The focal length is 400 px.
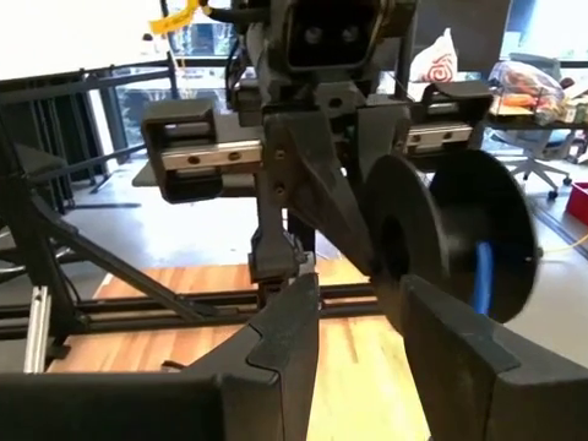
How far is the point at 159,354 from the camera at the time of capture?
66.9 cm

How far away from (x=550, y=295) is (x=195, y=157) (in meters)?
2.292

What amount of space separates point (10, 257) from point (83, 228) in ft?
1.632

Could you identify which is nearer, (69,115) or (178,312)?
(178,312)

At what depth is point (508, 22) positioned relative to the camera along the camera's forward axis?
3.225 m

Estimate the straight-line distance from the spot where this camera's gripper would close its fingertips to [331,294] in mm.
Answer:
670

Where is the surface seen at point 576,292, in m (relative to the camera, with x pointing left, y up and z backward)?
(-1.500, -0.382, -1.978)

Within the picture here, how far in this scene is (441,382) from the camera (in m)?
0.074

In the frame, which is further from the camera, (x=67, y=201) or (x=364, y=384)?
(x=67, y=201)

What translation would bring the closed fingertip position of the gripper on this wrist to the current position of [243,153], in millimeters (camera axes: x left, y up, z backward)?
(44, 53, -95)

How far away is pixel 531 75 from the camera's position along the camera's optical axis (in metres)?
2.146

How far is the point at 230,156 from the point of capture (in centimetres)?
20.5

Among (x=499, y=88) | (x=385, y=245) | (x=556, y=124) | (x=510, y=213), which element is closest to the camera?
(x=510, y=213)

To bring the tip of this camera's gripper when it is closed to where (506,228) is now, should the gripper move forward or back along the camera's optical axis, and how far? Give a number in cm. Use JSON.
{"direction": "forward", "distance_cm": 2.5}

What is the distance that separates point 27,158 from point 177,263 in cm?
88.1

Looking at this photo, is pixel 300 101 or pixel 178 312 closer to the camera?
pixel 300 101

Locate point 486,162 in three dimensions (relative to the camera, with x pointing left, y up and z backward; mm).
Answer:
(-71, 22, -141)

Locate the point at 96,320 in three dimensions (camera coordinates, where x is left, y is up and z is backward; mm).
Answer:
(351, -178, -730)

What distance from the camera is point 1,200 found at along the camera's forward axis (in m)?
0.590

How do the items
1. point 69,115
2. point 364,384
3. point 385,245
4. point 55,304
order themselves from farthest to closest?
1. point 69,115
2. point 55,304
3. point 364,384
4. point 385,245

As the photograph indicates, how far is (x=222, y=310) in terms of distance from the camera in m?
0.736

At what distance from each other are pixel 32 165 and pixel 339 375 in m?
1.918

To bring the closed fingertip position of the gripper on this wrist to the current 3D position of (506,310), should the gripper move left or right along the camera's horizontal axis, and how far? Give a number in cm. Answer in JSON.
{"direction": "right", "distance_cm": 5.3}

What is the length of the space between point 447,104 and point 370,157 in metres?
0.068

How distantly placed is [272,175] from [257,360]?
0.148 metres

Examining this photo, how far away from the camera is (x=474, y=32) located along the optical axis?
311.2 cm

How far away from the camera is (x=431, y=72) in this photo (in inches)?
117.75
